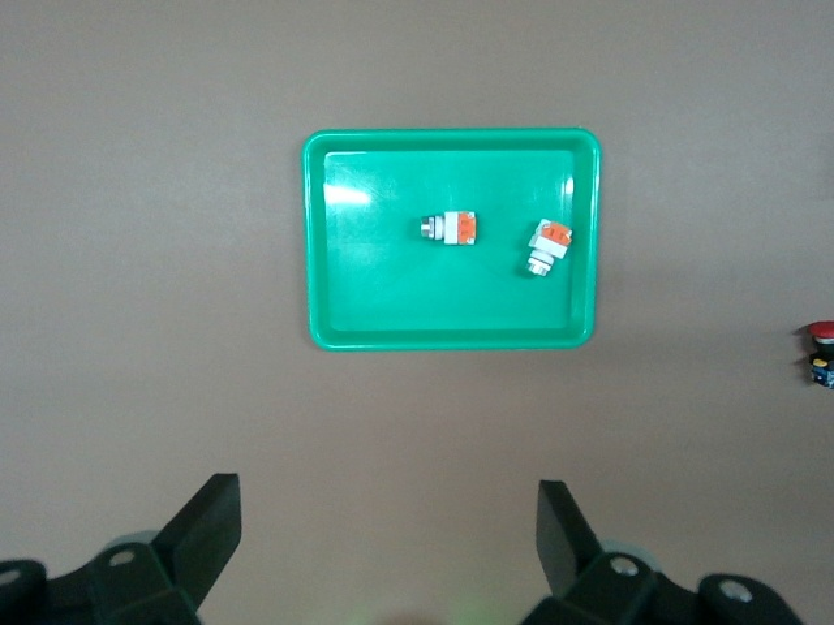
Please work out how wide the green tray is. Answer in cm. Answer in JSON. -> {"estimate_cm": 33.4}
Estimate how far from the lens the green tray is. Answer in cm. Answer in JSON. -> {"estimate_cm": 61.4}
